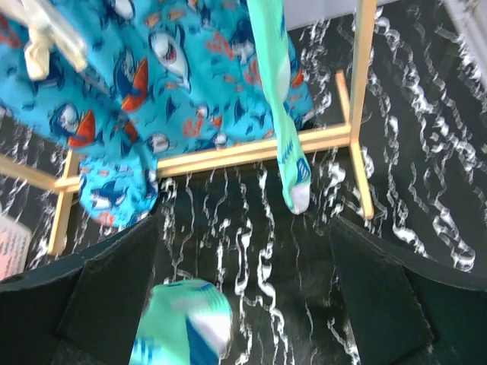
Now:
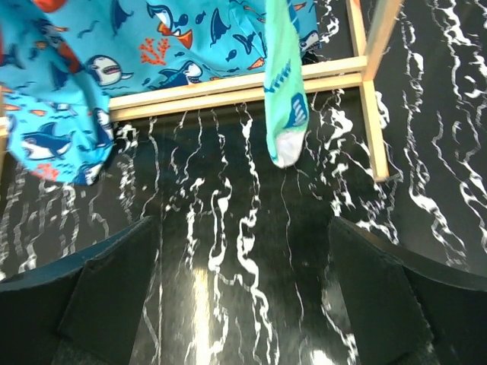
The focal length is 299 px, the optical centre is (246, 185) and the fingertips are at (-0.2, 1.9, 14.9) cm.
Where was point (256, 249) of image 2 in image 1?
[272, 276]
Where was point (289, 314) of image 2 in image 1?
[301, 329]
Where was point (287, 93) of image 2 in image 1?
[293, 161]
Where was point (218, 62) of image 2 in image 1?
[239, 135]
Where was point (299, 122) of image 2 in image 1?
[304, 179]
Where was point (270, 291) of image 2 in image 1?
[285, 310]
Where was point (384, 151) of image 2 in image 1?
[370, 196]
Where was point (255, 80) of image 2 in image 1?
[267, 145]
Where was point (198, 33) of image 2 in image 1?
[226, 117]
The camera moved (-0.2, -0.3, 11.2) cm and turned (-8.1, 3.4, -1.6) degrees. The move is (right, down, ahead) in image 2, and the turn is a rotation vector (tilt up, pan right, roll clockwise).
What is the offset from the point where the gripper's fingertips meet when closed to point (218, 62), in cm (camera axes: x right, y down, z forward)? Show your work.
Match in image 1: (239, 135)
Lens distortion: small
Corrected for the turn = (239, 135) rotated by (8.1, -3.4, 1.6) degrees = (223, 90)
Parallax in y = 90 − 62 = 28 px
Pixels from centre = 90 − 185 = -95 px
Depth = (focal length × move down − pixels from centre × move ahead) / parallax = (299 × (-0.3) − (-95) × 11.2) / 28 = (-89.7 − (-1064)) / 28 = 974.3 / 28 = 34.8 cm
Right of the camera = (x − centre x) × depth / focal length = (218 − 246) × 34.8 / 299 = -3.3 cm
Down from the camera = (y − centre y) × depth / focal length = (62 − 185) × 34.8 / 299 = -14.3 cm
Offset = (right, down, depth) − fingertips = (-3.3, -14.3, 34.8) − (-0.2, 1.9, 14.9) = (-3.1, -16.2, 19.9) cm
Between the fingers? no
